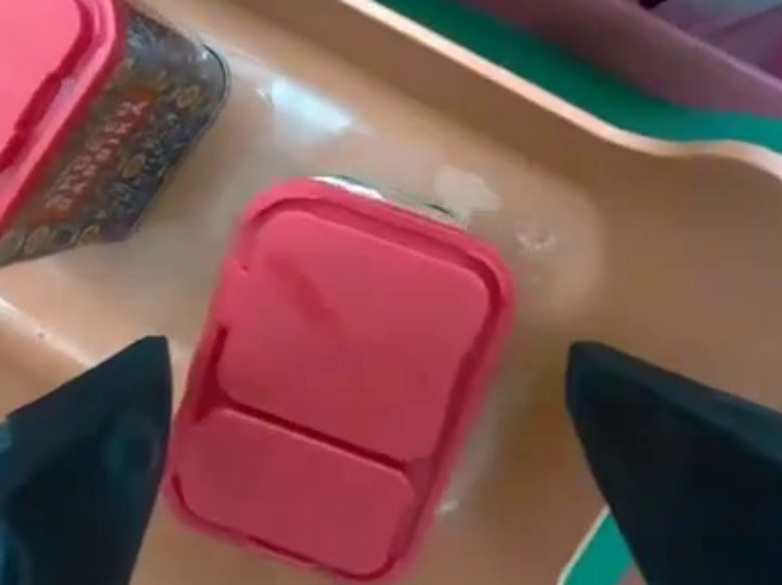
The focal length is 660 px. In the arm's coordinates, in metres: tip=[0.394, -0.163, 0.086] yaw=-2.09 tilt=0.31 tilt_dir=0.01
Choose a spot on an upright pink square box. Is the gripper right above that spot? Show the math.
Upright pink square box: at (346, 382)
Going straight down, the gripper lands at: (370, 364)
Gap right in the picture: about -0.004 m
Gap up in the picture: about -0.002 m
Picture right, in the arm's axes = (cos(yaw), sin(yaw)) = (cos(-2.09), sin(-2.09)) = (-0.496, -0.868)
Picture up, in the arm's axes = (-sin(yaw), cos(yaw)) = (0.868, -0.496)
Move = gap right * picture right + gap up * picture up = -0.004 * (-0.496, -0.868) + (-0.002) * (0.868, -0.496) = (0.000, 0.004) m
Target = tip + move = (0.394, -0.163) + (0.000, 0.004) = (0.394, -0.159) m
Distance to move = sqrt(0.000^2 + 0.004^2) = 0.004 m
Lined up (within 0.02 m)? 0.004 < 0.02, so yes
